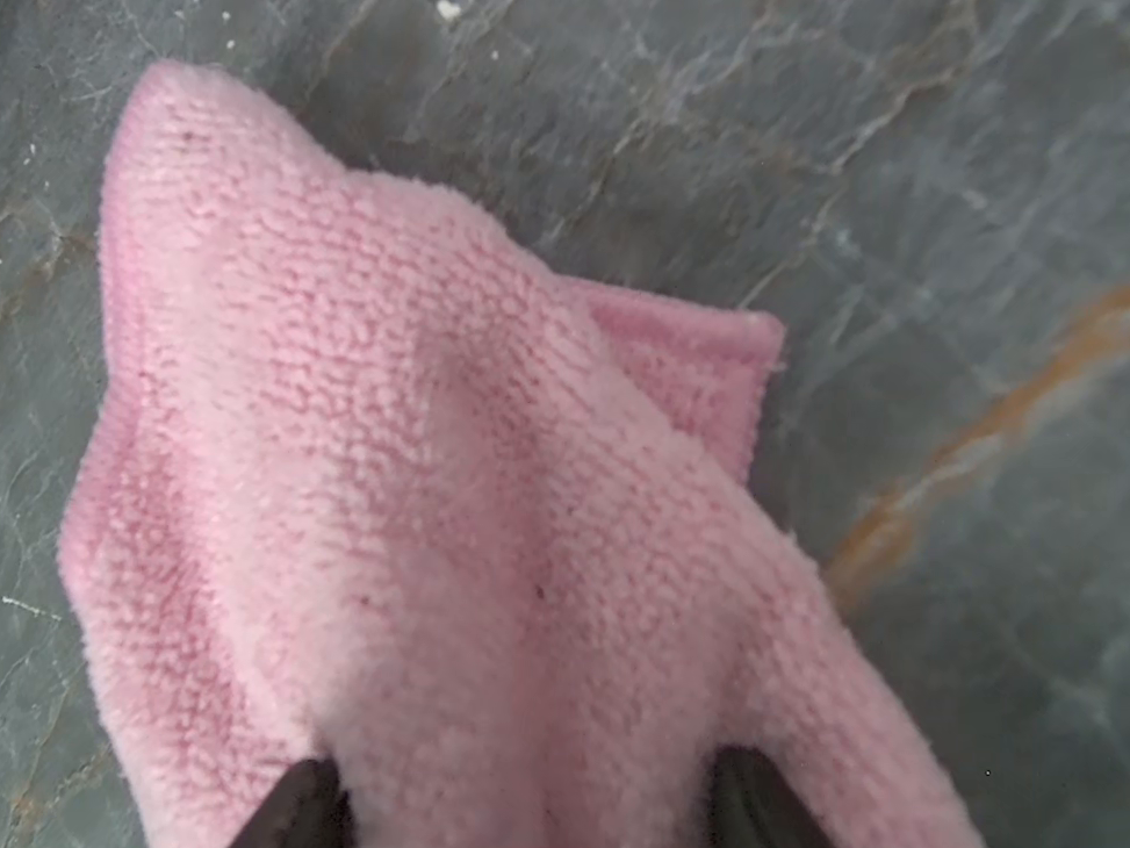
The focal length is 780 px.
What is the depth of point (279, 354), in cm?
9.5
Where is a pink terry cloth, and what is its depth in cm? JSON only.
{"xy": [422, 548], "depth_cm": 8.7}
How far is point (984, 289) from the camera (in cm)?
8.8
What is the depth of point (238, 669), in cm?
10.1
